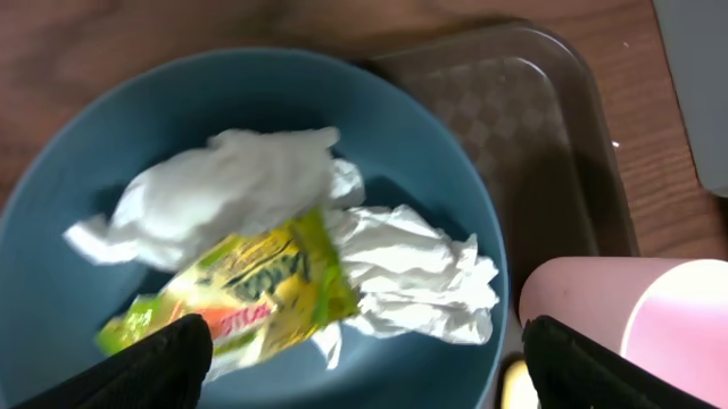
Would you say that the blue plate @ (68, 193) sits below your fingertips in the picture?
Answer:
No
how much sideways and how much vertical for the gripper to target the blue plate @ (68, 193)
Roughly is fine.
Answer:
5 inches to the left and 0 inches up
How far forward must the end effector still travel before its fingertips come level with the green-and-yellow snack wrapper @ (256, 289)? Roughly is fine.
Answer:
2 inches
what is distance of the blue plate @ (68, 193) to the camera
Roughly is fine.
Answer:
6 inches
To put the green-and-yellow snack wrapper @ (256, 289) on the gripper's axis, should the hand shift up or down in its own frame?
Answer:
Down
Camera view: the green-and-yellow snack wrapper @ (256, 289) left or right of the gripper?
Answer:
Left
